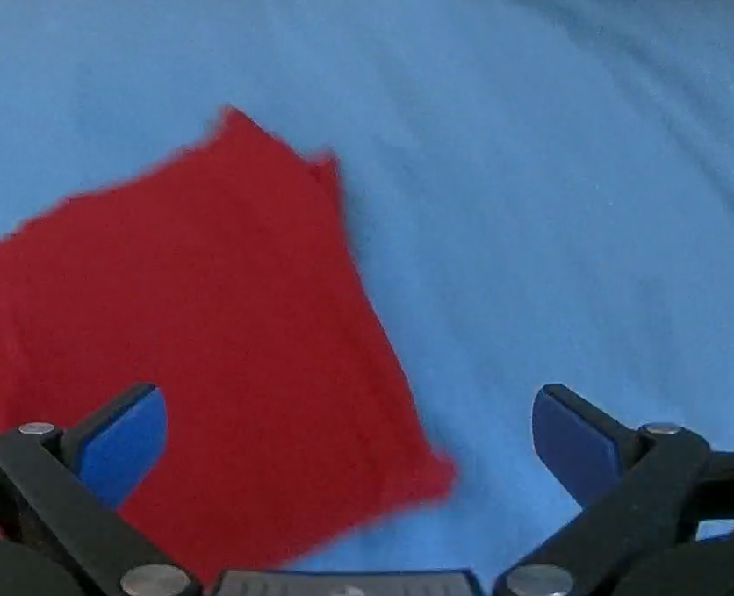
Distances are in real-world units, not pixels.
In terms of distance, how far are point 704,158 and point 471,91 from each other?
0.146m

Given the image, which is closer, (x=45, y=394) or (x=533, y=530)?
(x=533, y=530)

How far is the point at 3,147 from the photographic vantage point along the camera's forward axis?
50.2cm

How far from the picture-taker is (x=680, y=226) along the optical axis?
284 mm

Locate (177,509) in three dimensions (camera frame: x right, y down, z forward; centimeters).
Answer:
(-7.9, 9.0, 25.9)

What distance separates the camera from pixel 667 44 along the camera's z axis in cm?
35.5

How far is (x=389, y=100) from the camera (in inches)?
15.56

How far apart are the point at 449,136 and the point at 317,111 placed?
9.7 cm

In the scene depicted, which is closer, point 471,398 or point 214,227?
point 471,398

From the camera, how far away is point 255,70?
460mm

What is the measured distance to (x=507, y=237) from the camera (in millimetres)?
309

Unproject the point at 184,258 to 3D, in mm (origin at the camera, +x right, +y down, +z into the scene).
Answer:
(-100, -21, 351)

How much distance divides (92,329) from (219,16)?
1.103ft

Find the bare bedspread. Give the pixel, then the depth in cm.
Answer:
(600, 190), 31.0 cm

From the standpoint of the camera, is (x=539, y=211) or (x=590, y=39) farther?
(x=590, y=39)

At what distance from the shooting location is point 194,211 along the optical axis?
1.224ft

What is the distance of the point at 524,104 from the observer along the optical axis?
360mm

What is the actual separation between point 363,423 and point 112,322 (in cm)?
15.8
